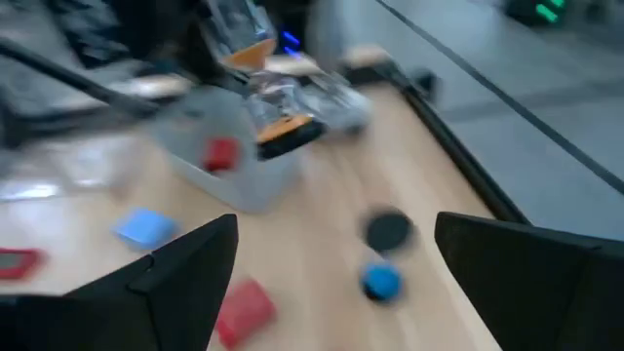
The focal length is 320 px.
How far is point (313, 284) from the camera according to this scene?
349 millimetres

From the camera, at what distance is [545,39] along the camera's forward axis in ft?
8.814

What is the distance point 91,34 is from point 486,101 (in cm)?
232.0

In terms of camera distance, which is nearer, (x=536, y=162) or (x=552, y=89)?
(x=536, y=162)

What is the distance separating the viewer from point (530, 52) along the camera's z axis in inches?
100.36

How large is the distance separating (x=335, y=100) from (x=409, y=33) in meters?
2.962

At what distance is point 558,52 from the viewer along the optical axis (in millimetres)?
2507

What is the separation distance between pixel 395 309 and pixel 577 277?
29.1 cm

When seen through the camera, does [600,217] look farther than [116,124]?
Yes

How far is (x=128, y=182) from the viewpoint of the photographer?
0.499 m

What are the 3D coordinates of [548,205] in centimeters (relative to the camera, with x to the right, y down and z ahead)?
(109.0, 13.7, 143.9)

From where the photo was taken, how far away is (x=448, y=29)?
3.020 m

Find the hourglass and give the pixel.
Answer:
[278, 97]

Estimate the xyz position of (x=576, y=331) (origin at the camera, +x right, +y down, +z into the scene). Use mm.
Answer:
(49, 29, 58)

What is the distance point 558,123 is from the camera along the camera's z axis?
1.860m

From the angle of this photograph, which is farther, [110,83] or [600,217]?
[600,217]

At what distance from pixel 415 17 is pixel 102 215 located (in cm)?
369.1

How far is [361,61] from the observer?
71.7cm
